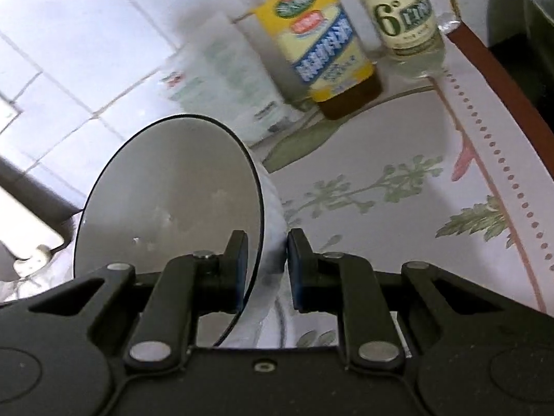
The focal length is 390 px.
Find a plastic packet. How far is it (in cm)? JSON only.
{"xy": [218, 78], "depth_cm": 39.8}
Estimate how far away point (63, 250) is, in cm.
56.4
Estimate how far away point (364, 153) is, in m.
0.367
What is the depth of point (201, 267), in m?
0.094
